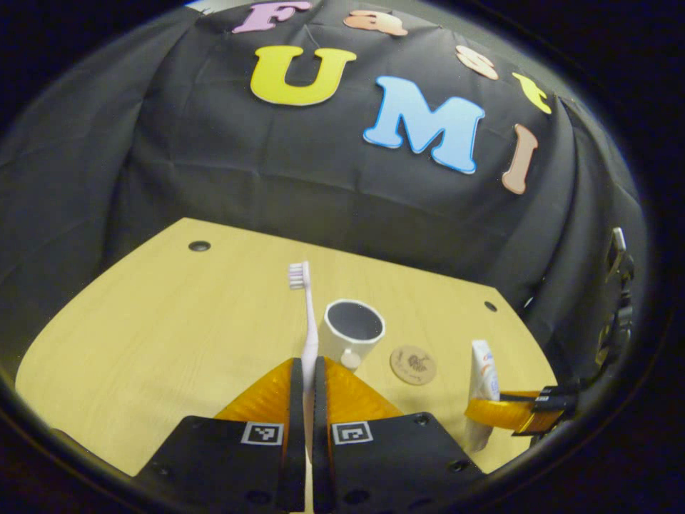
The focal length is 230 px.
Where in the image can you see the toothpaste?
(481,389)

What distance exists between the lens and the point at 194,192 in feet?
2.12

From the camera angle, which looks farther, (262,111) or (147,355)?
(262,111)

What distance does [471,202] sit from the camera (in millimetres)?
705

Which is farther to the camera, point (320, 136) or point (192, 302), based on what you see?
point (320, 136)

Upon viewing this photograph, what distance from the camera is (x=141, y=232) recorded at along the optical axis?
2.214 ft

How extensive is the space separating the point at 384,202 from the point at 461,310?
0.43m

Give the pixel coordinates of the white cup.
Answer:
(350,331)

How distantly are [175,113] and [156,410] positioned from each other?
0.96m

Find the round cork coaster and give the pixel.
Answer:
[412,365]

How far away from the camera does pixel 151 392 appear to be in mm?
159

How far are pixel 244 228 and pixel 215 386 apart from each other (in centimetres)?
61.4

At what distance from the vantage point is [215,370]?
0.23 m

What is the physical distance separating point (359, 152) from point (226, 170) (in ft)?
1.41

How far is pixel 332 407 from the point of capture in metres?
0.08

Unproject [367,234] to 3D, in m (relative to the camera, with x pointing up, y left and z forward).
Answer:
(0.084, -0.083, 0.749)

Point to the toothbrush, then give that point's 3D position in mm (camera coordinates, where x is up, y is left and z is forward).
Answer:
[311, 348], at (-68, 18, 137)

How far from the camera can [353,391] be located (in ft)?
0.31

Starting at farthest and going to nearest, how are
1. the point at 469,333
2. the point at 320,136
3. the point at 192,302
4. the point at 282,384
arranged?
the point at 320,136
the point at 469,333
the point at 192,302
the point at 282,384

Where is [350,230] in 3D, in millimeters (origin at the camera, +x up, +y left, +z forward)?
(99, -28, 740)

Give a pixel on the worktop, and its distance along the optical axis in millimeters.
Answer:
[150,350], 215 millimeters

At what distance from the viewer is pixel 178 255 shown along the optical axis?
1.467ft
